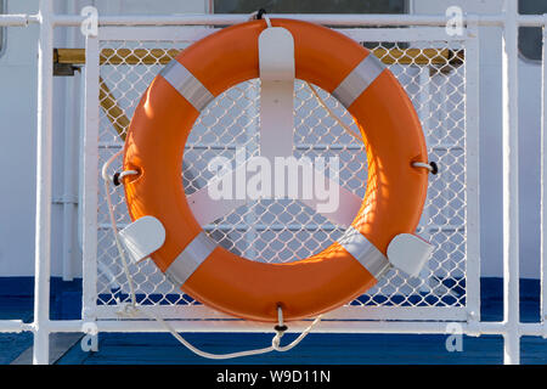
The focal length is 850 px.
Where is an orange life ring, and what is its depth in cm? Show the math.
Position in the image: (315, 270)
Edge pixels: (125, 165), (427, 180)
Size in pixels = √((427 - 125)² + (180 - 165)²) = 302 px
True size ≈ 74.3 cm
Distance from the camera = focal length · true size / size in pixels = 850 · 74.3 / 302 = 209.1 cm
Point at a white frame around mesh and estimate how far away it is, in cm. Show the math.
Position in the image: (345, 311)
Edge pixels: (86, 173), (477, 184)
Size in pixels = √((477 - 86)² + (184 - 173)²) = 391 px
True size ≈ 100.7 cm
Distance from the camera = focal length · true size / size in pixels = 850 · 100.7 / 391 = 218.9 cm
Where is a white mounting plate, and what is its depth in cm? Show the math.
Position in the image: (142, 237)
Edge pixels: (128, 251), (159, 221)
Size in pixels = √((159 - 128)² + (251 - 221)²) = 43 px
True size ≈ 10.4 cm
Distance from the camera = focal length · true size / size in pixels = 850 · 10.4 / 43 = 205.6 cm
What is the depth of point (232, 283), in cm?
207.3
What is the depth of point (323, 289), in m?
2.081
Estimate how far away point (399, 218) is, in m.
2.094
